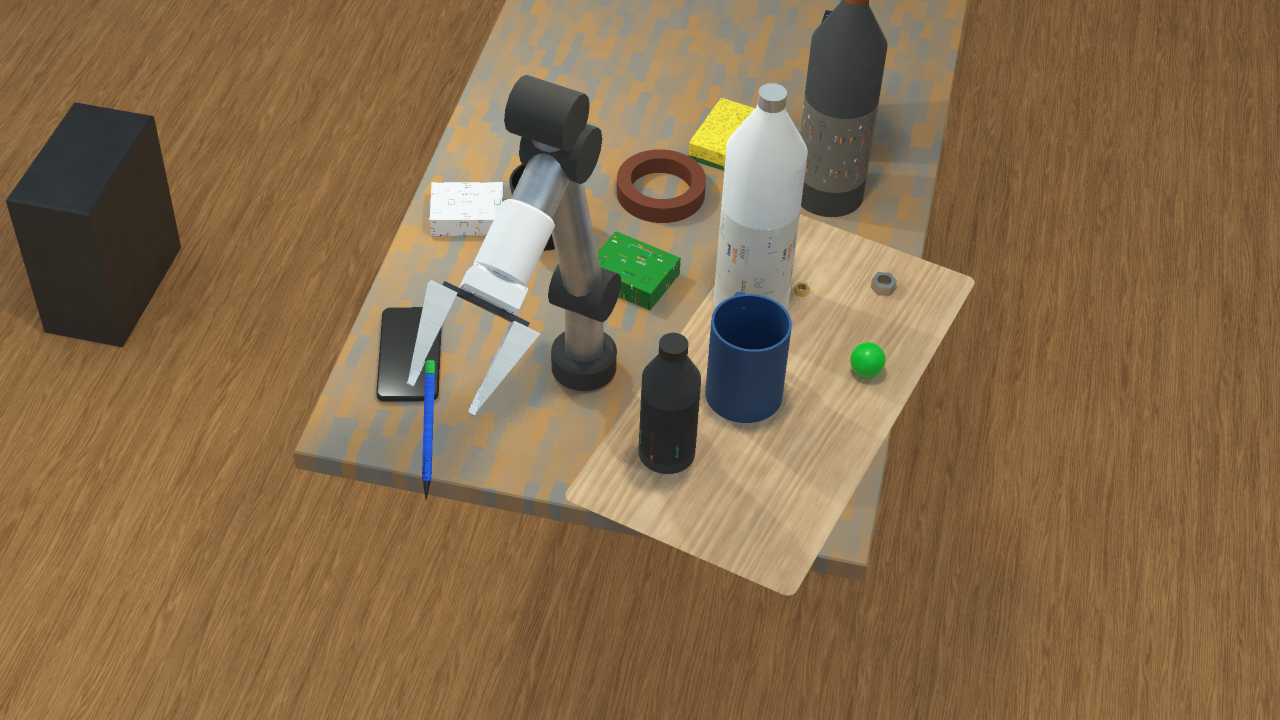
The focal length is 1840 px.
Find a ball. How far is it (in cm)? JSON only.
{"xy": [867, 359], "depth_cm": 205.4}
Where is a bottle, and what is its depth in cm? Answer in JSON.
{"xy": [669, 408], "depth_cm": 189.9}
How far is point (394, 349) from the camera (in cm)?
207.9
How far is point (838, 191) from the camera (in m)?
2.23
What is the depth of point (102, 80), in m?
3.66
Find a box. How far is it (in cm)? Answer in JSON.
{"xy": [464, 207], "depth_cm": 221.6}
